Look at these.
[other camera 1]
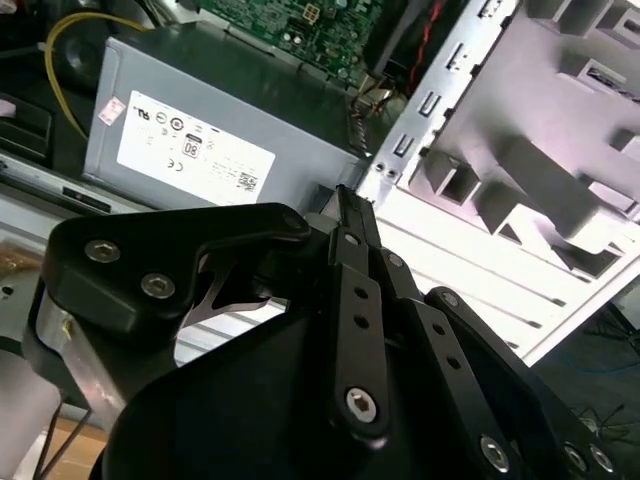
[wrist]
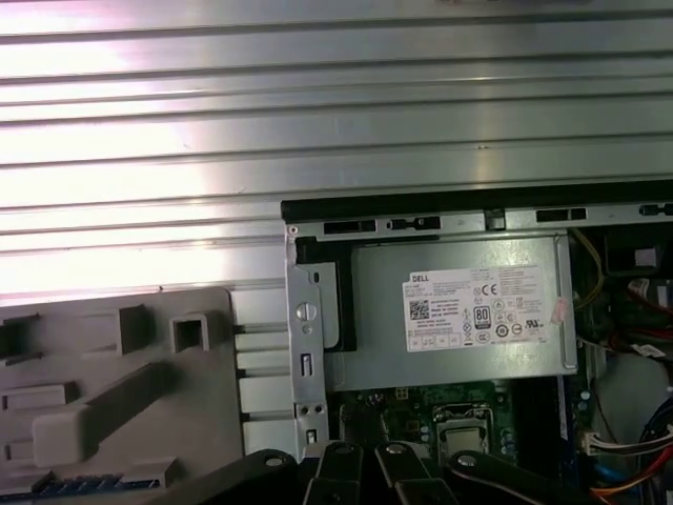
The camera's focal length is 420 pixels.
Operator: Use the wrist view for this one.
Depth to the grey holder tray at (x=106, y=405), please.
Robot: roughly 26.7 centimeters
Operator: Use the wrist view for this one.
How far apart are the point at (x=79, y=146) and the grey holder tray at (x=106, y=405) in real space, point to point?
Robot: roughly 24.4 centimeters
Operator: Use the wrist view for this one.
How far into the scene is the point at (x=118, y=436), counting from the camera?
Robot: roughly 36.6 centimeters
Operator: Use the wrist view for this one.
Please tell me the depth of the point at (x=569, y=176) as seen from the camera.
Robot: roughly 38.7 centimeters
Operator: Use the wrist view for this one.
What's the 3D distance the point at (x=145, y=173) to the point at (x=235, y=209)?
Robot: roughly 8.9 centimeters
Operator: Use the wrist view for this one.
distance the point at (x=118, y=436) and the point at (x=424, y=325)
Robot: roughly 30.4 centimeters
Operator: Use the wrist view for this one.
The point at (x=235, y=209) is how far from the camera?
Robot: roughly 38.0 centimeters
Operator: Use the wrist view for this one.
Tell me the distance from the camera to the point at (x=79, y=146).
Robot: roughly 38.0 centimeters
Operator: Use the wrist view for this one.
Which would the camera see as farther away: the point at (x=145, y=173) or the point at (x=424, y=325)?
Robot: the point at (x=145, y=173)
